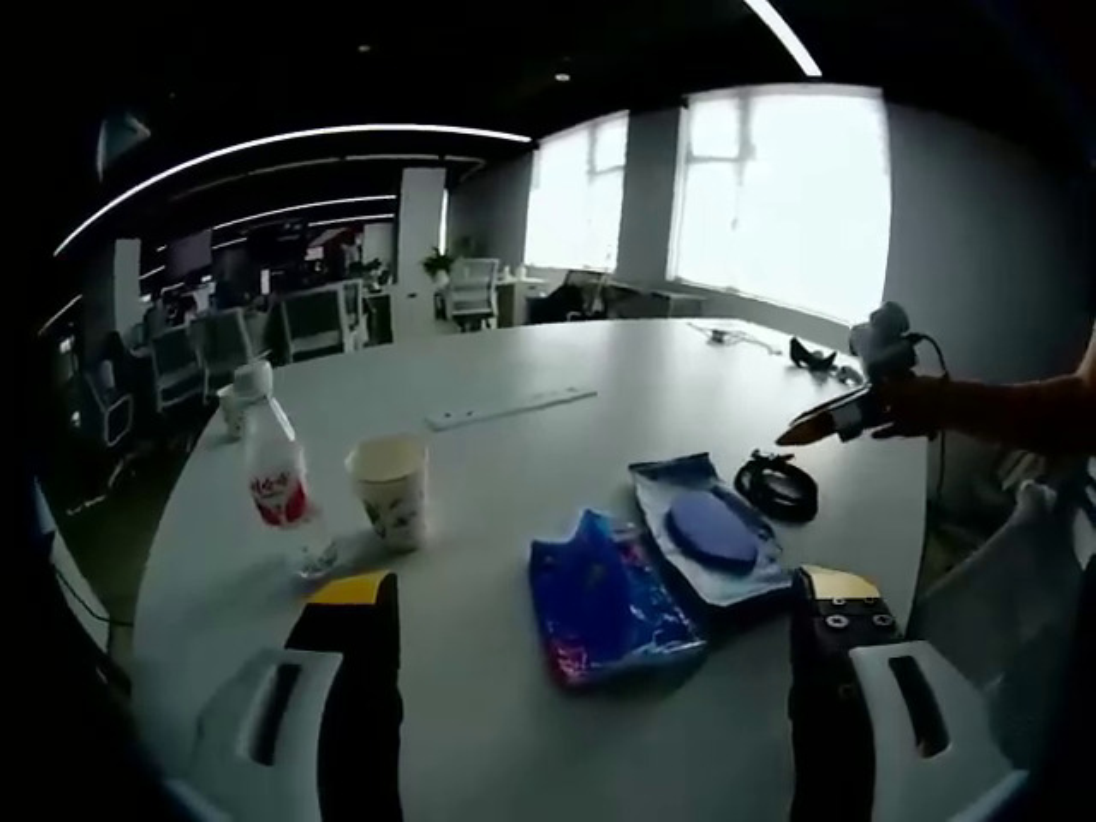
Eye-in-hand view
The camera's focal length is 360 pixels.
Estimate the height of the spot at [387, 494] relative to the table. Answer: Approx. 67 millimeters.
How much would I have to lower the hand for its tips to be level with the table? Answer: Approx. 128 millimeters.
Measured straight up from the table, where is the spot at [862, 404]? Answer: Approx. 139 millimeters.
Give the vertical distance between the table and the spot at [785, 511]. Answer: Approx. 0 millimeters.
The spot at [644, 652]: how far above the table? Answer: Approx. 32 millimeters.
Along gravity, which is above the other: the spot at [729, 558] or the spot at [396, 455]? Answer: The spot at [396, 455].
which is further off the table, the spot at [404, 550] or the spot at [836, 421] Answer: The spot at [836, 421].
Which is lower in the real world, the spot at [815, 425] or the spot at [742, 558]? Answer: The spot at [742, 558].
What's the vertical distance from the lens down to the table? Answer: Approx. 227 millimeters.
